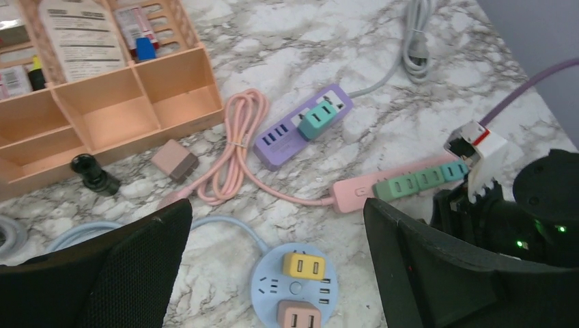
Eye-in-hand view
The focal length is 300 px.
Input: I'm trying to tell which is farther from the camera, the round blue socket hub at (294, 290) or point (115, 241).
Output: That would be the round blue socket hub at (294, 290).
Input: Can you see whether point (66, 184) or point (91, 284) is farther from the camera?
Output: I think point (66, 184).
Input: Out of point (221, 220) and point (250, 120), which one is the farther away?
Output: Point (250, 120), by depth.
